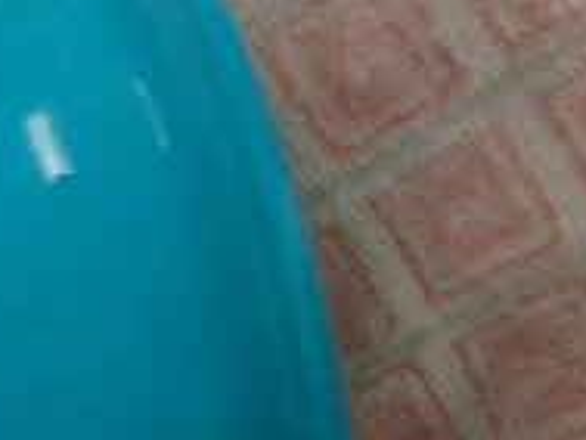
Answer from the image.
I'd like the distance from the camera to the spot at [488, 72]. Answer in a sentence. The distance from the camera to the spot at [488, 72] is 4.1 inches.
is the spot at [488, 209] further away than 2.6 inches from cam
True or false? true
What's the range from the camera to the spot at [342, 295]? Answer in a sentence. The picture puts the spot at [342, 295] at a depth of 4.5 inches.
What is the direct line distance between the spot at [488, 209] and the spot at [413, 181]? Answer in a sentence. Going straight from the spot at [488, 209] to the spot at [413, 181] covers 0.4 inches.
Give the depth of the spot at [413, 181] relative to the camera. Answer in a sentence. The camera sees the spot at [413, 181] at a depth of 4.3 inches.
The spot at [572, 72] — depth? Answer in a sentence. Along the camera's viewing axis, the spot at [572, 72] is 4.1 inches out.
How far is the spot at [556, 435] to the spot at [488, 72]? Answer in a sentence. The direct distance between the spot at [556, 435] and the spot at [488, 72] works out to 1.7 inches.
